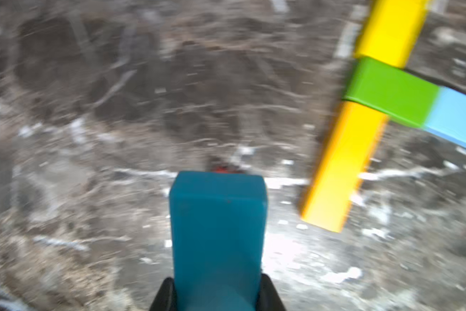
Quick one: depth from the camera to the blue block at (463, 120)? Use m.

0.172 m

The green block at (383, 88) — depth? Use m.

0.170 m

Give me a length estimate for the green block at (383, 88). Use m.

0.060 m

